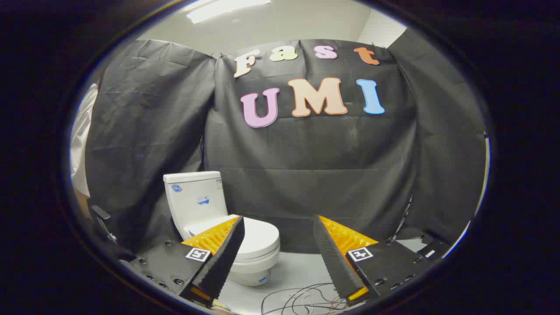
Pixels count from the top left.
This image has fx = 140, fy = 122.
If you stretched a string from pixel 215,64 straight to pixel 232,65, how long would it be?
Roughly 21.1 centimetres.
Where in the image do you see the toilet, and how far from the camera (in cm)?
206,210, 69.7 centimetres
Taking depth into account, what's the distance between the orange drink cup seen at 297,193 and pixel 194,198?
I don't see the orange drink cup anywhere in the frame.
